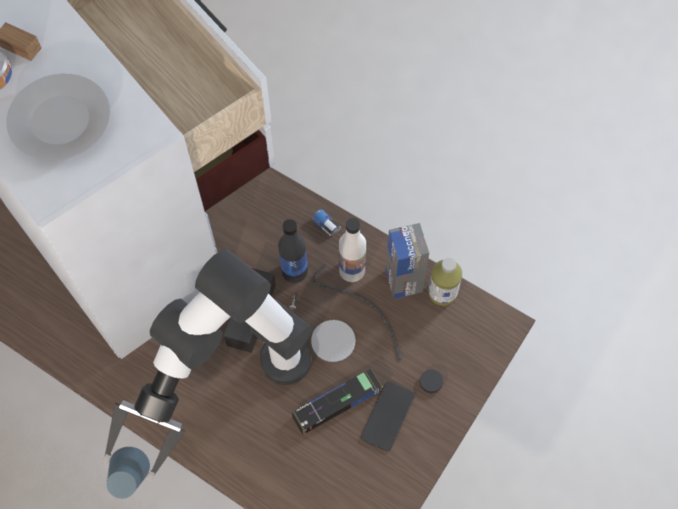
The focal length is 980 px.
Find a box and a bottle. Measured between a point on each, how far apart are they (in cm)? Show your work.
Box: at (336, 401), depth ≈ 210.6 cm
Bottle: at (445, 282), depth ≈ 213.7 cm
Offset in the image plane ≈ 34.7 cm
Depth offset = 213.7 - 210.6 = 3.1 cm
Distance = √(offset in the image plane² + depth offset²) = √(34.7² + 3.1²) = 34.8 cm
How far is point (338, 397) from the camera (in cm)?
211.0
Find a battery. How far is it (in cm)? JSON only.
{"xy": [326, 222], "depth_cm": 229.5}
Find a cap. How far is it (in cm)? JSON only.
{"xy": [430, 381], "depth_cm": 214.4}
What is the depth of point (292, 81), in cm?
346.1
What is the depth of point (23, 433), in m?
2.920
